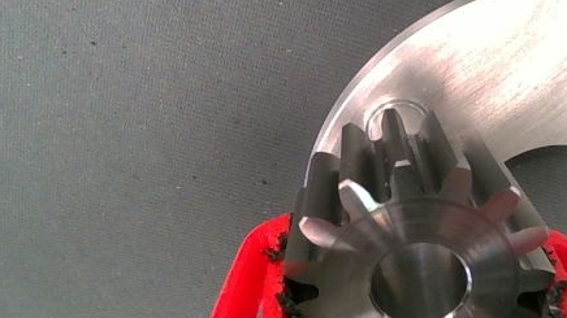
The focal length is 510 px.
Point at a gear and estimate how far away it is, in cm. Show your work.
Location: (420, 270)
Opposite edges: (296, 223), (549, 282)
Apparent span = sqrt((549 - 296)^2 + (282 - 223)^2) = 260 px
Physical span: about 4.0 cm
Depth = focal length * physical span / apparent span = 510 * 4.0 / 260 = 7.8 cm
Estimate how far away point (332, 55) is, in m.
0.127
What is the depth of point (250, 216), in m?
0.143
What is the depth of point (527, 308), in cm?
7.9
